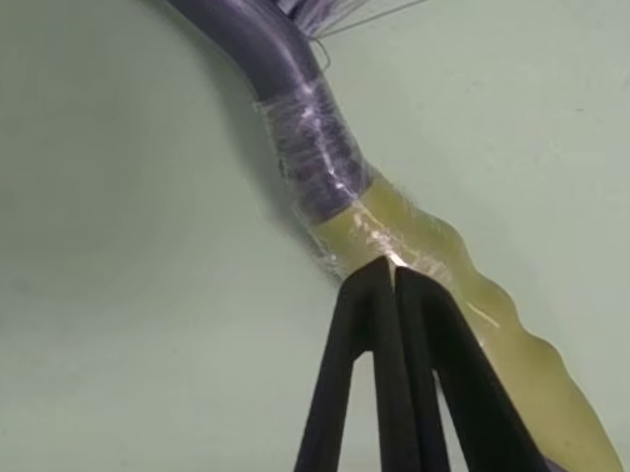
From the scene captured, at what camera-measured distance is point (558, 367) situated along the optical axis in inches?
7.90

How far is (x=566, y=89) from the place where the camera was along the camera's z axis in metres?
0.223

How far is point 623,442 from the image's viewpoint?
0.773 ft

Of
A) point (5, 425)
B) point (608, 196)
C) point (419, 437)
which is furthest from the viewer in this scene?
point (608, 196)

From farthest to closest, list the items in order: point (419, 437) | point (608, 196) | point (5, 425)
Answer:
1. point (608, 196)
2. point (5, 425)
3. point (419, 437)

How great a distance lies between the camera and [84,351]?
0.207m

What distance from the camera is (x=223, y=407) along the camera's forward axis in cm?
21.5

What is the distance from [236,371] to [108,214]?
0.173ft

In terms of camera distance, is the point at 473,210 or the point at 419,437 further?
the point at 473,210

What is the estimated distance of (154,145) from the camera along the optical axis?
0.206 metres

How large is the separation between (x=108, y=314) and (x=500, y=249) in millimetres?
107

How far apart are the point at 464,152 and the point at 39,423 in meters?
0.133

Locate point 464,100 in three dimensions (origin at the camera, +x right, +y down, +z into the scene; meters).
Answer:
(0.040, -0.036, 0.218)

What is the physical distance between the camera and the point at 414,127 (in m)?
0.217

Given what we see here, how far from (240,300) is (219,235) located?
0.059 ft

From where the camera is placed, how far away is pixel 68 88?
20.1 centimetres

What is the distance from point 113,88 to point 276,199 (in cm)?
4.9

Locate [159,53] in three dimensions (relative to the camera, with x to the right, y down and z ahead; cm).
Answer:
(-3.8, -4.5, 20.4)

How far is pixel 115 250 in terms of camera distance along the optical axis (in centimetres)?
20.6

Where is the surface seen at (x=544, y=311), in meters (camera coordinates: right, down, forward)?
(0.065, 0.022, 0.228)

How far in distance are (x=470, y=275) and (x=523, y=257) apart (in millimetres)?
42
